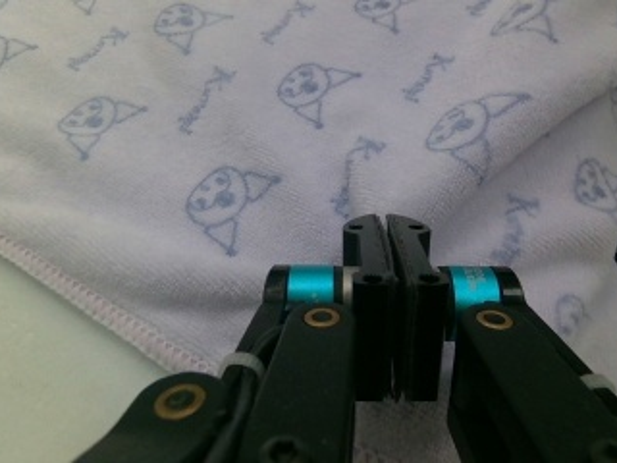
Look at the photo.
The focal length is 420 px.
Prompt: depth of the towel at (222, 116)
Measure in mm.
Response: 151 mm

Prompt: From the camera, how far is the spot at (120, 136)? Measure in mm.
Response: 144 mm

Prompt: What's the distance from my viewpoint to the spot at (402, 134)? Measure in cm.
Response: 14.0 cm

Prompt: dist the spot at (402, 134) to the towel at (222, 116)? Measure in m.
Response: 0.063 m

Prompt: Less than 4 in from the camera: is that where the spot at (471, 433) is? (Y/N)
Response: Y

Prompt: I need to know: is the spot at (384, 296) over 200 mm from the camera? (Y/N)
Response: N

